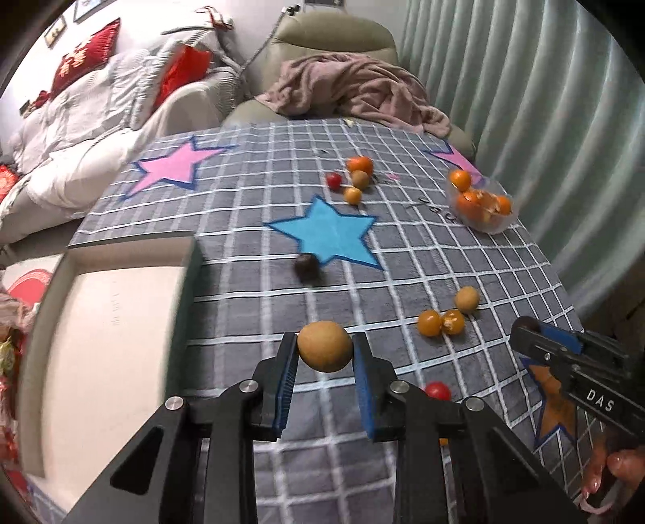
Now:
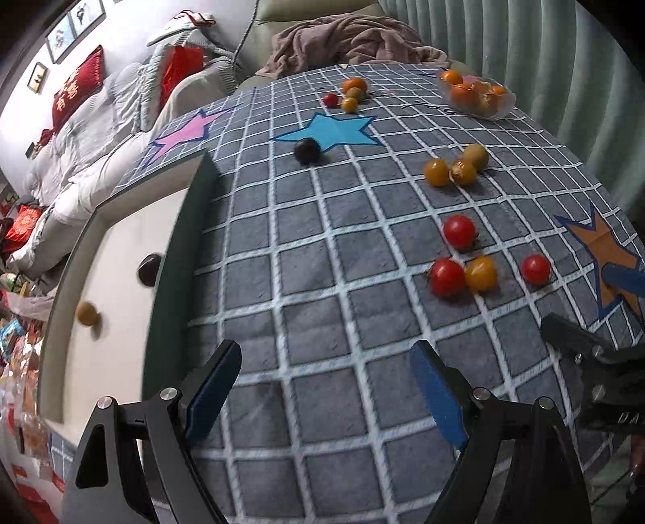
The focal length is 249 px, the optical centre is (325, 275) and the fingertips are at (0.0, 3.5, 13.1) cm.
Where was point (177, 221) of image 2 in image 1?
[168, 341]
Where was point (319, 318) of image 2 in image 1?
[312, 463]
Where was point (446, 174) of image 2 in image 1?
[438, 325]
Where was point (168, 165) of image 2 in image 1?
[150, 234]
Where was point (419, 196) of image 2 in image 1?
[407, 346]
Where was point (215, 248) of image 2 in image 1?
[204, 374]
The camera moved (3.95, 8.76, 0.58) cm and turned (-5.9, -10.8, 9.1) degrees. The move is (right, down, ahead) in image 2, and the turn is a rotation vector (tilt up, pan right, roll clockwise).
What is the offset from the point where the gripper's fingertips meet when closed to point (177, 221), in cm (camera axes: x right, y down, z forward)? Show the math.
Match in image 1: (168, 341)
Lens distortion: too large to triangulate
Depth by eye ~ 15.9 cm
Right of the camera ~ -11.0 cm
Down from the camera ~ -4.1 cm
From the fingertips = (right, down, depth) - fingertips = (-11.0, -4.1, 15.9) - (0.0, 3.5, 13.1) = (-11.0, -7.6, 2.8) cm
Between the fingers? no
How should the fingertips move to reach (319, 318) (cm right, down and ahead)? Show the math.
Match in image 1: (312, 463)
Lens distortion: too large to triangulate
Depth by eye ~ 13.8 cm
Right of the camera = (x - centre x) * depth / focal length = (319 - 325) * 13.8 / 249 = -0.3 cm
Down from the camera = (y - centre y) * depth / focal length = (318 - 275) * 13.8 / 249 = 2.4 cm
From the fingertips = (right, down, depth) - fingertips = (-0.3, 2.4, 13.8) - (0.0, 3.5, 13.1) = (-0.3, -1.1, 0.7) cm
Between the fingers? maybe
